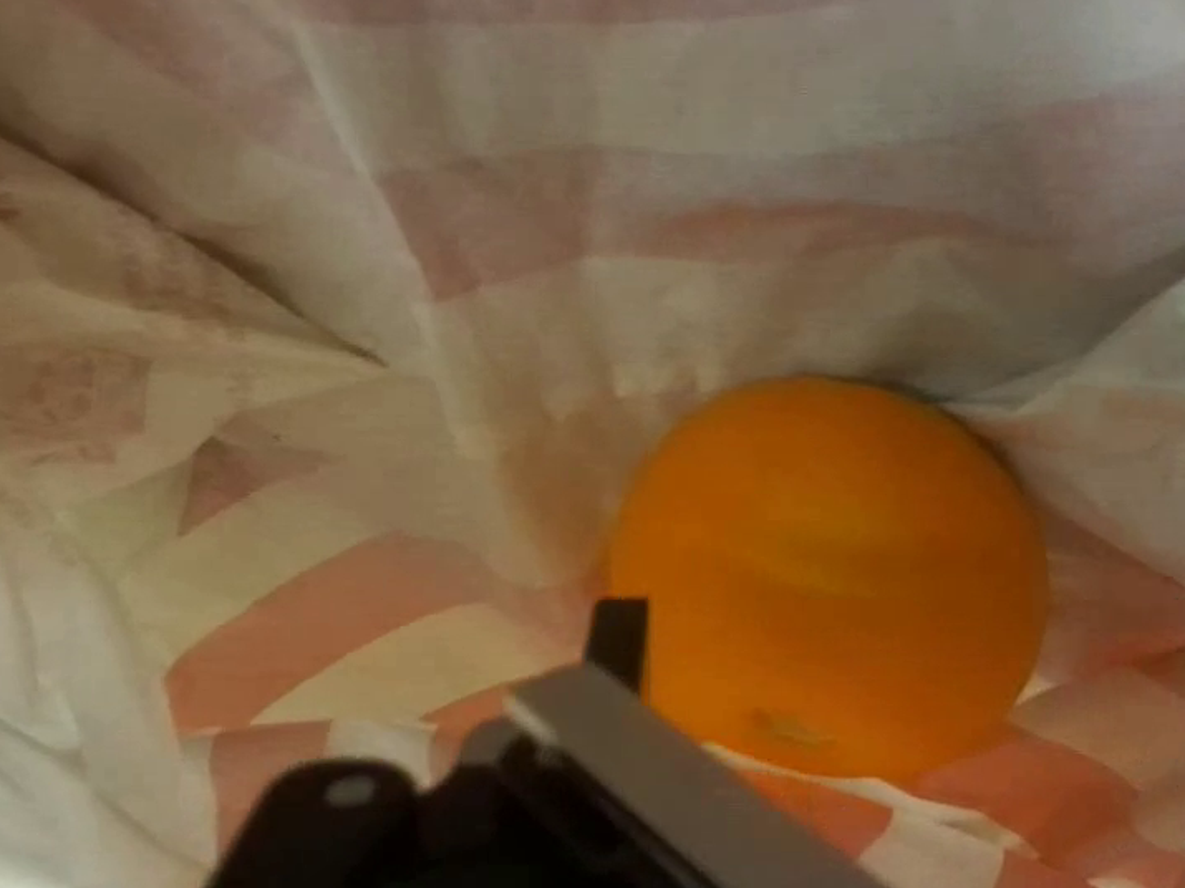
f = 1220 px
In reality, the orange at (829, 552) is 77 millimetres wide.
